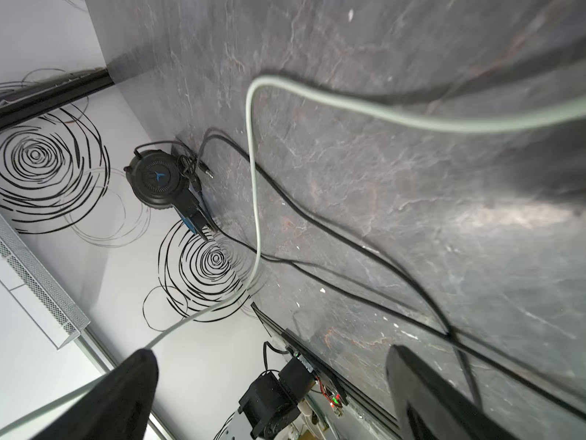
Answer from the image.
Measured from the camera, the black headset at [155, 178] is 423 mm away.
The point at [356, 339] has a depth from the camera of 276 mm.
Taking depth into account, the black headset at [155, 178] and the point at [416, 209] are 435 mm apart.
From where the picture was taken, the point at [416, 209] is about 127 mm away.
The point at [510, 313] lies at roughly 121 mm from the camera.
